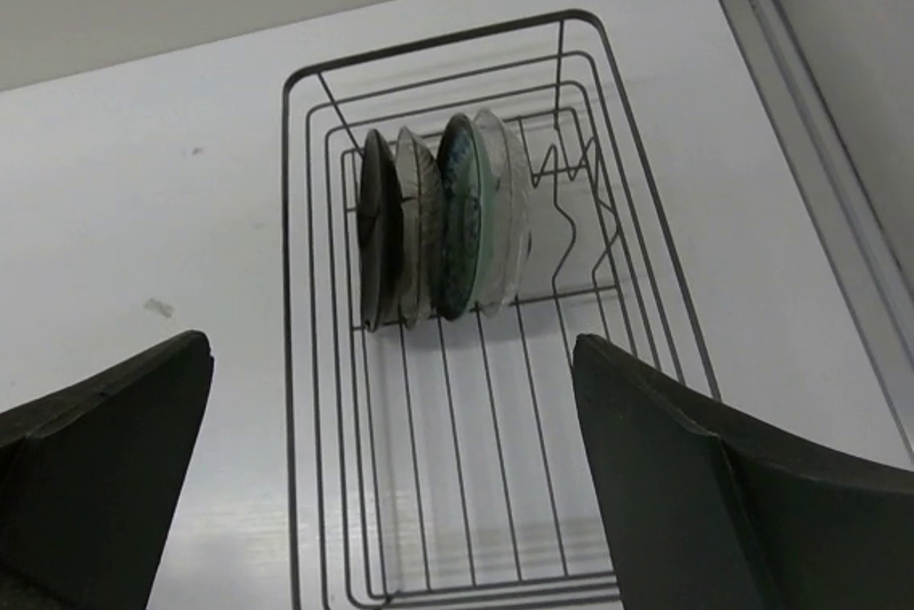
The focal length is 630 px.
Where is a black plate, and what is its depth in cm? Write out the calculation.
Pixel: (378, 251)
Opposite edges: (378, 132), (378, 325)
Size in pixels = 325 - 132 = 193 px
Actual size: about 13.1 cm
Distance from the camera = focal length * actual size / size in pixels = 630 * 13.1 / 193 = 42.8 cm
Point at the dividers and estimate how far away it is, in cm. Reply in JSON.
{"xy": [568, 214], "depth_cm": 52.5}
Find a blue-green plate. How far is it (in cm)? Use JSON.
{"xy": [456, 222], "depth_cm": 41.8}
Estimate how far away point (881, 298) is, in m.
0.459
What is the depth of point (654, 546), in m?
0.098
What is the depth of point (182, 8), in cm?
65.2
